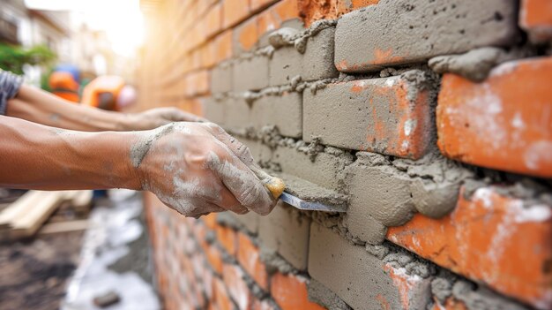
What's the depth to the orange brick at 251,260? Maybe 63.7cm.
